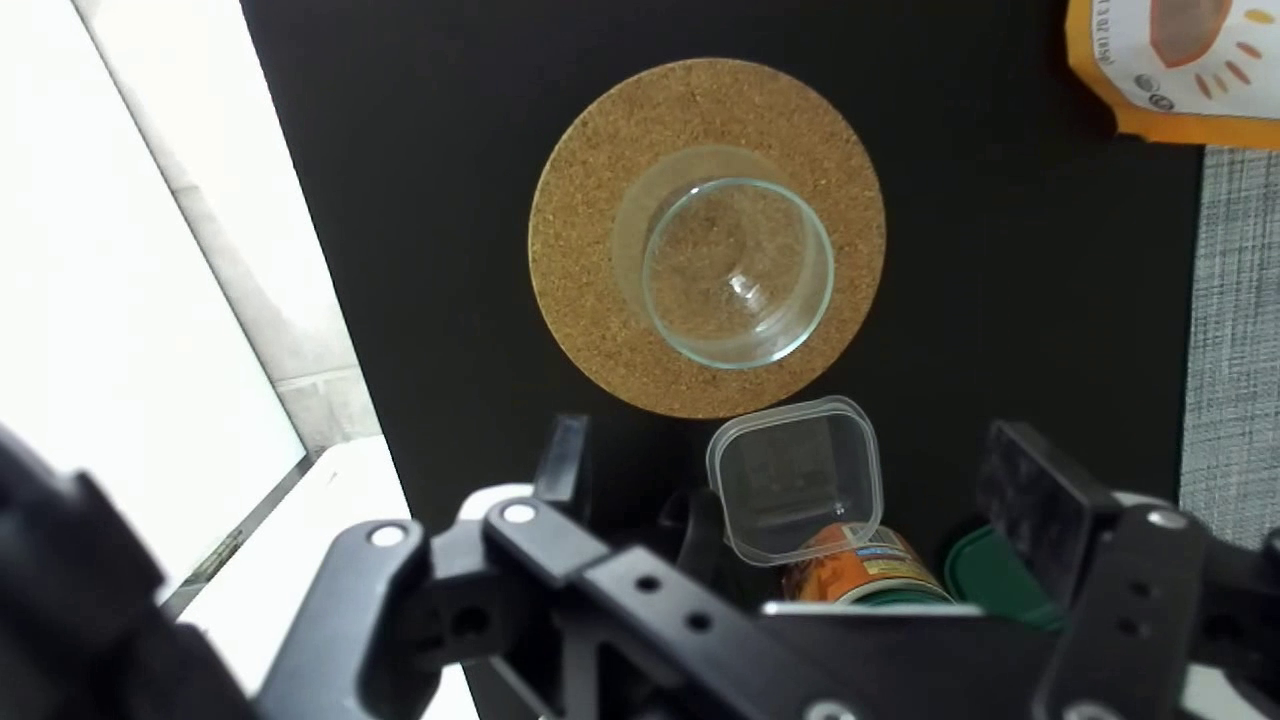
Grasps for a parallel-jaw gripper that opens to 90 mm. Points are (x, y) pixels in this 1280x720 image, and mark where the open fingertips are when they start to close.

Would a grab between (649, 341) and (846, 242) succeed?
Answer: Yes

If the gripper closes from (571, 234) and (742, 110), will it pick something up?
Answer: No

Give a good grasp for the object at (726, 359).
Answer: [[622, 272], [844, 255]]

